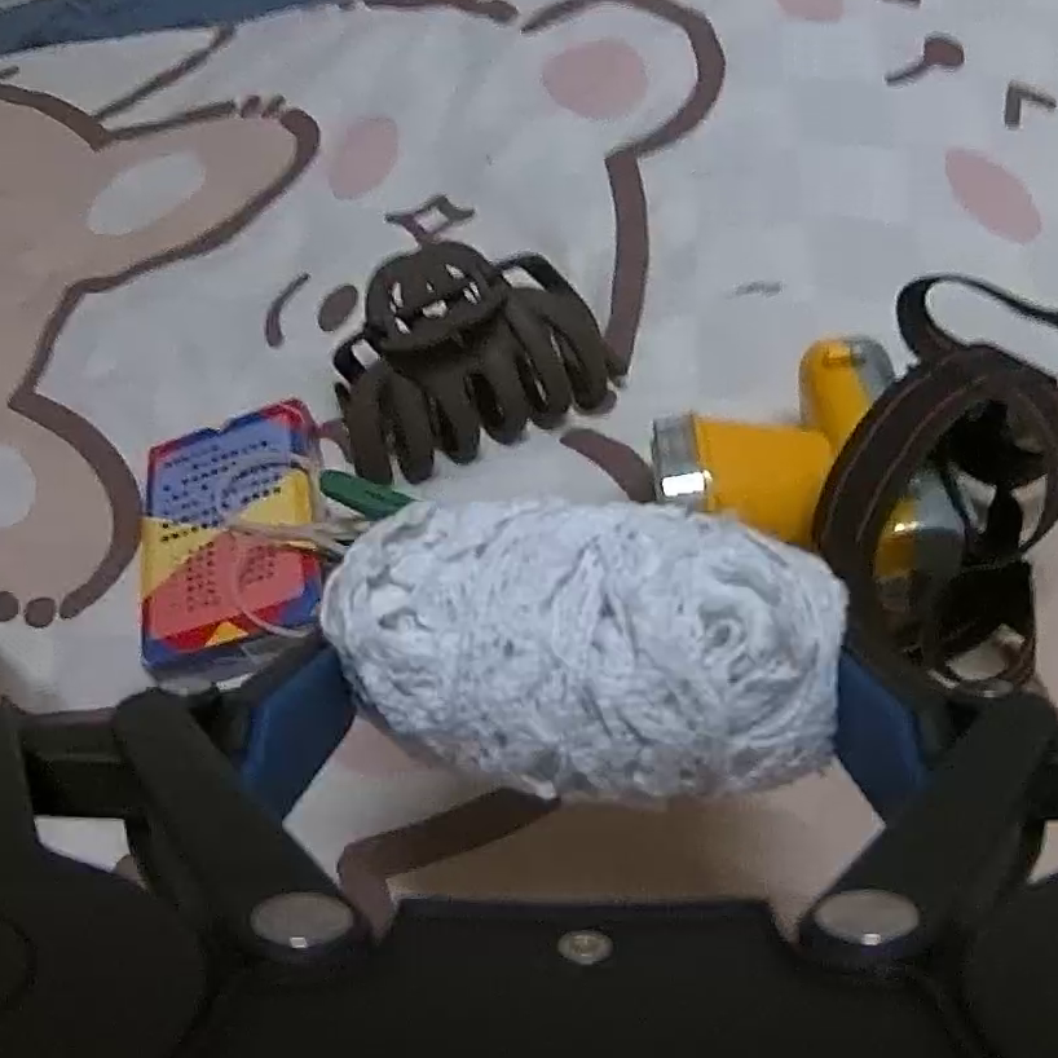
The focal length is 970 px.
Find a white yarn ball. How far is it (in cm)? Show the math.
Location: (554, 648)
Endpoints: (331, 643), (837, 658)
Apparent span = √((837 − 331)² + (658 − 643)²) = 506 px
Physical span ≈ 6.3 cm
Distance from the camera = focal length × physical span ÷ apparent span = 970 × 6.3 ÷ 506 = 12.1 cm
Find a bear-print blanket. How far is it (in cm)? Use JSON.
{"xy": [107, 228], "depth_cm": 39.5}
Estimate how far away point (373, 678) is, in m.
0.12
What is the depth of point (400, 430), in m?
0.28
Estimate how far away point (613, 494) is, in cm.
27.4
